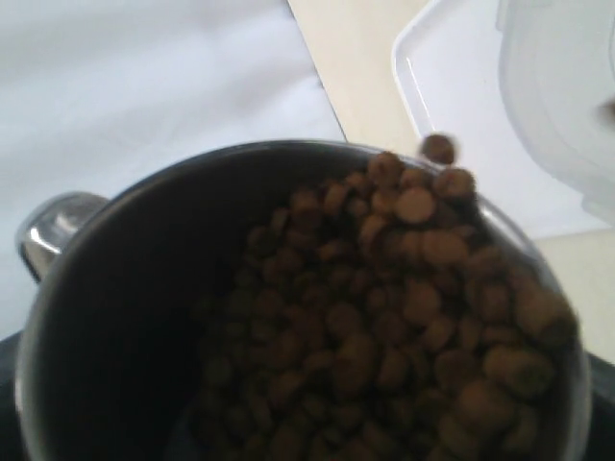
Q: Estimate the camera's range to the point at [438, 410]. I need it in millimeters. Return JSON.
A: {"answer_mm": 63}
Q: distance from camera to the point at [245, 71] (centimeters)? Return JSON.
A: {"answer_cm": 55.6}
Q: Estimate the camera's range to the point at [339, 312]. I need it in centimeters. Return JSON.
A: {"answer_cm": 9.3}
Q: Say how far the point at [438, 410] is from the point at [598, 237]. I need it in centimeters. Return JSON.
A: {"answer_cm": 30.1}
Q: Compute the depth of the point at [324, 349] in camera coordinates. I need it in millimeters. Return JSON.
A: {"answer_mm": 82}
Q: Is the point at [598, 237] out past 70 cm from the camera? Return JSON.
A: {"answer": false}
